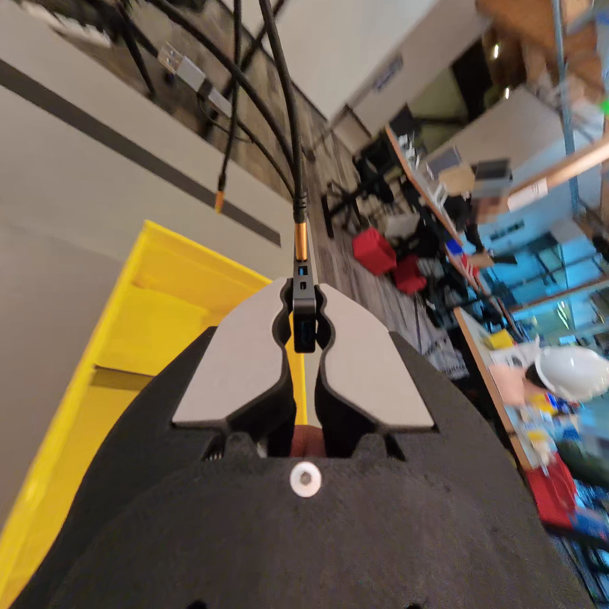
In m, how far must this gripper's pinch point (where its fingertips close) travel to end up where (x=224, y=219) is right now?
0.411

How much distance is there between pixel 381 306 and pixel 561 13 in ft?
14.415

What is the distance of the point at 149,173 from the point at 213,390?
0.473 m

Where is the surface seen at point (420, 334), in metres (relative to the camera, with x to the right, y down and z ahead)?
(1.431, 0.371, 3.162)

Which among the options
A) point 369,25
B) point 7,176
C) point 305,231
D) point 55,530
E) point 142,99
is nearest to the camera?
point 305,231

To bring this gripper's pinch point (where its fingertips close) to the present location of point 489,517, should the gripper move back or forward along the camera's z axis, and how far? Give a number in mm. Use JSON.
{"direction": "back", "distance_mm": 96}

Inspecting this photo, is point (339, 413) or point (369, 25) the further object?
point (369, 25)

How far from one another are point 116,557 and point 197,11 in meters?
2.036

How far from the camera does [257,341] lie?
0.087 m

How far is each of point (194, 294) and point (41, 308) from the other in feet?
0.486

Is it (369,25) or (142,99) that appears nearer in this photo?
(142,99)

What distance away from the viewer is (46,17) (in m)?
1.126

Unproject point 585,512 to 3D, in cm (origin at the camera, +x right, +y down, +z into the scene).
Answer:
(136.2, 101.1, 124.1)

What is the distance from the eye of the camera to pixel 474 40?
476.1 cm

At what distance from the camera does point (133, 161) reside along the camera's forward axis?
15.80 inches

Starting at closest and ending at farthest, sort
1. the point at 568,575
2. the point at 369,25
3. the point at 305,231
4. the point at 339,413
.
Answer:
the point at 568,575 → the point at 339,413 → the point at 305,231 → the point at 369,25

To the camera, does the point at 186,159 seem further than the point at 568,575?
Yes

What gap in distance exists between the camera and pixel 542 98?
4999 millimetres

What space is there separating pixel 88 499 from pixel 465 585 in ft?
0.219

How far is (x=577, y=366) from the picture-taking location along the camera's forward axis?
97.9 cm

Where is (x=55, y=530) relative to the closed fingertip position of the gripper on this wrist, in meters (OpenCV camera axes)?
(-0.196, 0.187, 0.057)

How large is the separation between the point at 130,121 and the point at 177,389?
0.557 meters

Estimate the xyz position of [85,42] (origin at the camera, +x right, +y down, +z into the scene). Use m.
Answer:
(-1.136, -1.356, 1.324)

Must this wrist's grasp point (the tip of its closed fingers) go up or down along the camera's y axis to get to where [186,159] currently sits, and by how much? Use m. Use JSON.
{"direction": "up", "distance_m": 0.267}

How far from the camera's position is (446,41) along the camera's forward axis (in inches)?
184.40

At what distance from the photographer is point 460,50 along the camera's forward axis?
483.3 cm

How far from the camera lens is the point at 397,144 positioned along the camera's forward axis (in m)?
2.113
